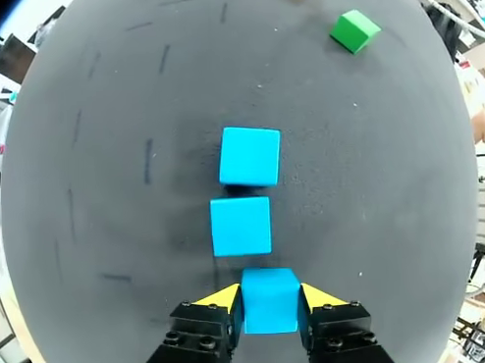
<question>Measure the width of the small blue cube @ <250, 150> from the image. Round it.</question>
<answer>Maybe 3 centimetres.</answer>
